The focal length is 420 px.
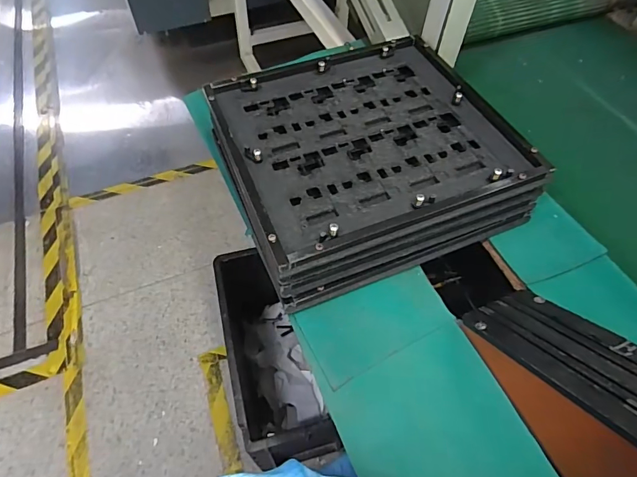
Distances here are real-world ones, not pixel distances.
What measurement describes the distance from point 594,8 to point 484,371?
659mm

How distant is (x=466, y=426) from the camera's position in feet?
1.23

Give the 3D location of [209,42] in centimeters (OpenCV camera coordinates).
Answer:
(-49.5, -88.9, 183.9)

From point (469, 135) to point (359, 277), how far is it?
0.20 metres

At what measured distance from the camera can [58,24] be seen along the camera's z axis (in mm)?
1892

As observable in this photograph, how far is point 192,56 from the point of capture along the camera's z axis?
6.120 feet

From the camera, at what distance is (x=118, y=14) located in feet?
6.35

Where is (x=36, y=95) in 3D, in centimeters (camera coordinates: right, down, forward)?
(-114.4, -58.1, 162.8)

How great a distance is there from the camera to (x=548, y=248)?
46.0 centimetres

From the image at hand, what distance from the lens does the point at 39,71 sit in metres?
1.71

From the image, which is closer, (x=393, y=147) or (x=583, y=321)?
(x=583, y=321)

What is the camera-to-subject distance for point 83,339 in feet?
3.62

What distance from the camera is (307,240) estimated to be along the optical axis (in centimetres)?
38.1

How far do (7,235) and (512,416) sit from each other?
4.733 ft

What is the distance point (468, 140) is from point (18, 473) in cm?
116.0

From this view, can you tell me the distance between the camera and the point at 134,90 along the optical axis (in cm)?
167.4

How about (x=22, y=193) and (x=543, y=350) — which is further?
(x=22, y=193)

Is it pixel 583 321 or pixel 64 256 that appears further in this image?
pixel 64 256

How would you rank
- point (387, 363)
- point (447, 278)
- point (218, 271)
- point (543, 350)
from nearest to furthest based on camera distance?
point (543, 350), point (387, 363), point (447, 278), point (218, 271)

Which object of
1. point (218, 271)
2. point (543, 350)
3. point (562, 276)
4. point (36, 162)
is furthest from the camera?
point (36, 162)

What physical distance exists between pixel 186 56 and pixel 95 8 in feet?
1.98

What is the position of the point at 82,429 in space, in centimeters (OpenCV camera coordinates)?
(-56.0, 45.2, 99.6)

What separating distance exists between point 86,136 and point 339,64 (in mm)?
1332
